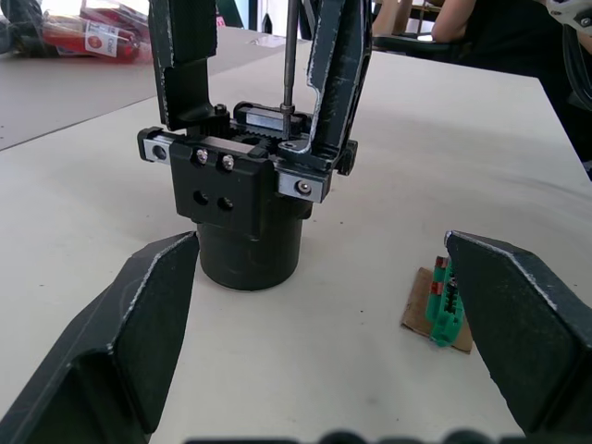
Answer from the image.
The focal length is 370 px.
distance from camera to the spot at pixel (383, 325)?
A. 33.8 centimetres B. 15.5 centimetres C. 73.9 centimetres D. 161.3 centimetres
B
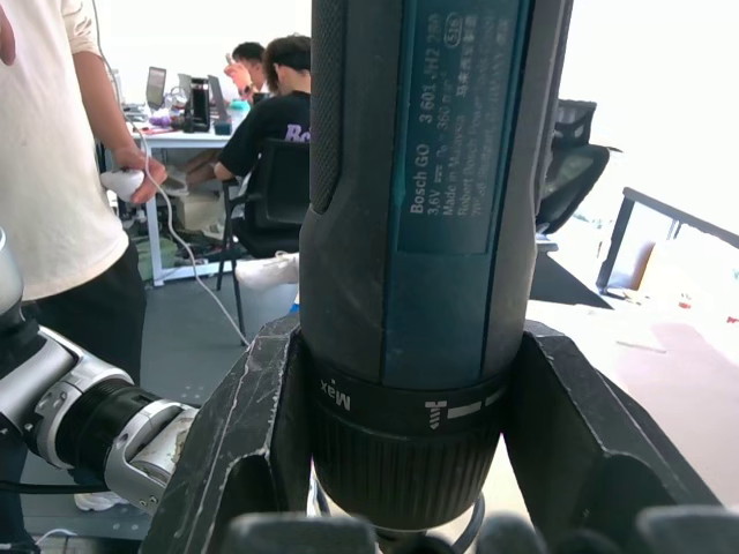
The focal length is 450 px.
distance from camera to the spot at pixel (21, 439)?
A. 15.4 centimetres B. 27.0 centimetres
B
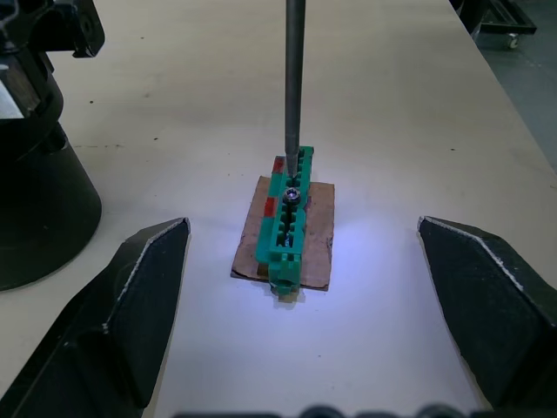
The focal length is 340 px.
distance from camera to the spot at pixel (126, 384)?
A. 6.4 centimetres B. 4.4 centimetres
A
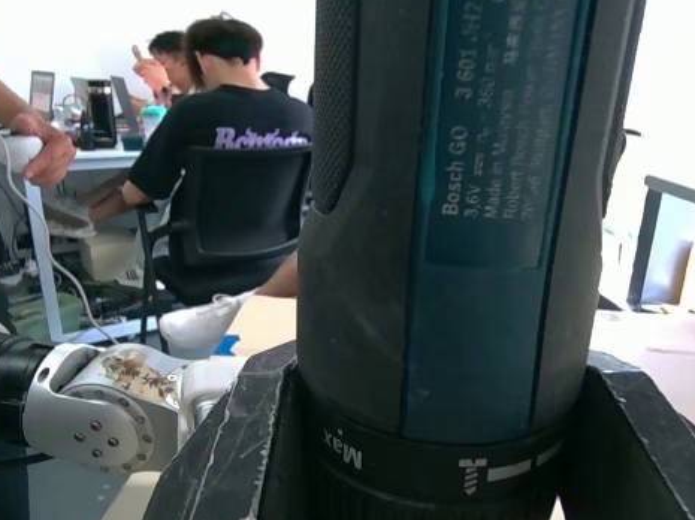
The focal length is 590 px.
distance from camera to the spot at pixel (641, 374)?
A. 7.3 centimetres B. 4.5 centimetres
A
